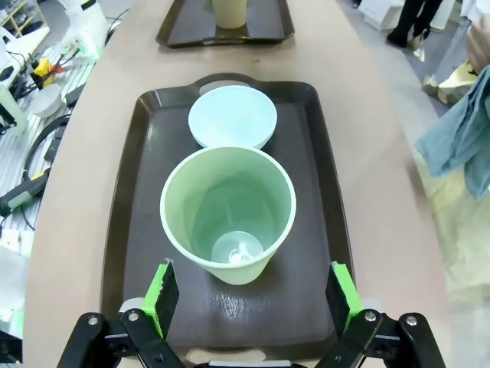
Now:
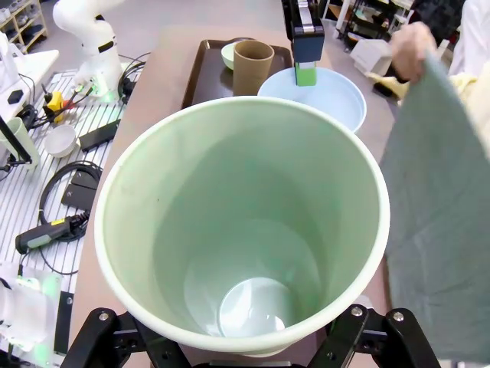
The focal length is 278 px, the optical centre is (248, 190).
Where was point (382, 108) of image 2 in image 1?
[398, 59]
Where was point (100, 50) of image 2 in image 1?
[83, 8]
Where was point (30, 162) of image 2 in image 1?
[14, 125]
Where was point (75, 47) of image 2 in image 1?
hidden
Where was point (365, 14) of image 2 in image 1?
out of view
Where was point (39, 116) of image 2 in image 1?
[28, 84]
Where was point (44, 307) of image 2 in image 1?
[21, 268]
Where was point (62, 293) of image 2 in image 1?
hidden
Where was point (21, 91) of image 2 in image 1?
[11, 67]
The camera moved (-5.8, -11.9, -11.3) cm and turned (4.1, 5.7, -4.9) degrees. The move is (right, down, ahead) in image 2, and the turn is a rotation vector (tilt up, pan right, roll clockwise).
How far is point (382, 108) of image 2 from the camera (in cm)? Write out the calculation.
In image 1: (398, 59)
Lens distortion: too large to triangulate
Depth by eye ≈ 218.6 cm
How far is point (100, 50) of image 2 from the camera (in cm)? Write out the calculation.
In image 1: (83, 8)
Lens distortion: too large to triangulate
Depth by eye ≈ 72.0 cm
